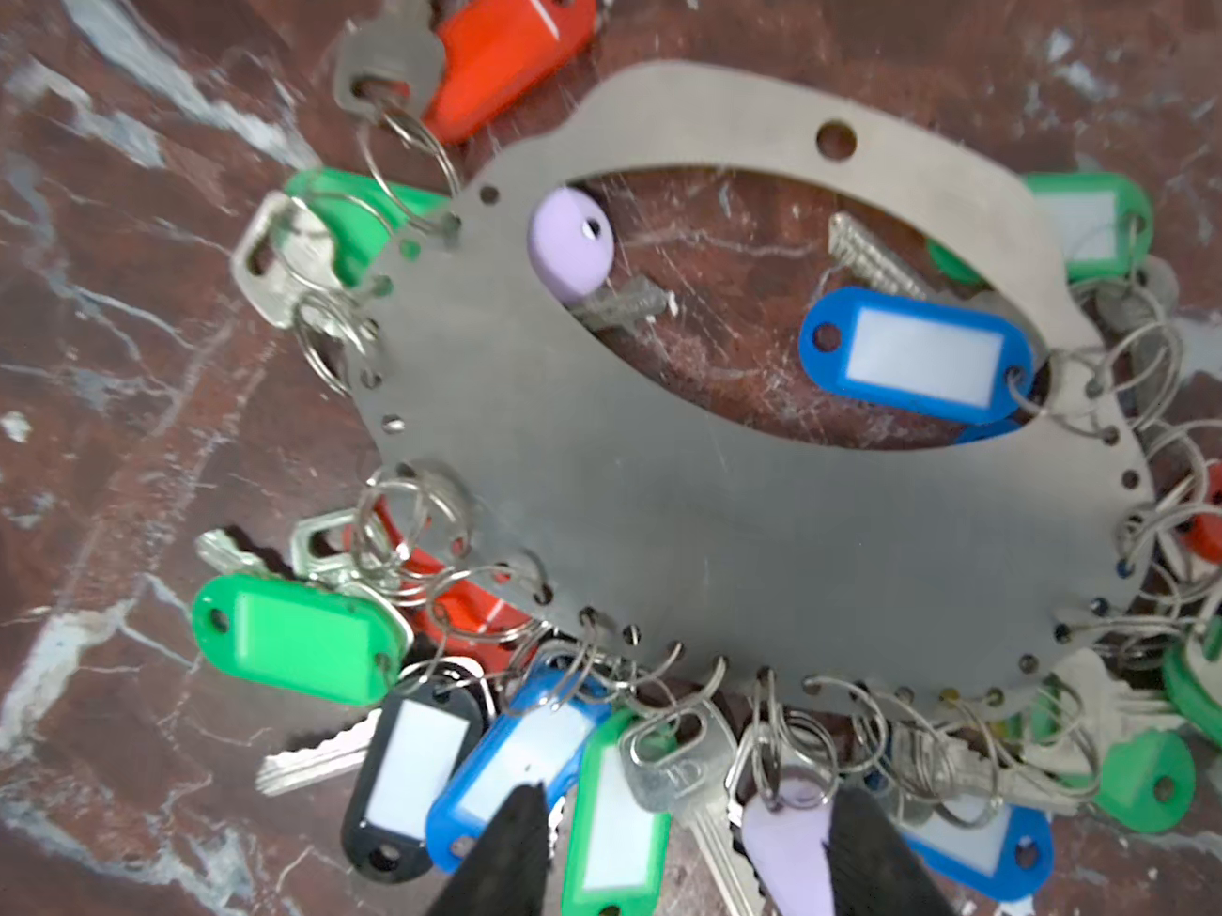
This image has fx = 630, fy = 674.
Question: Scanning the image from right to left, is the lilac tag at (569,227) passed before the green tag at (287,634)?
Answer: Yes.

Question: Spin the picture a full turn in its own plane. Which side of the red tag at (519,32) is the green tag at (287,634) on then, left or right?
Answer: Left.

Question: For a narrow frame that holds only half the photo, left or right, which half should go in so the small silver metal key at (388,52) is excluded?
Answer: Right.

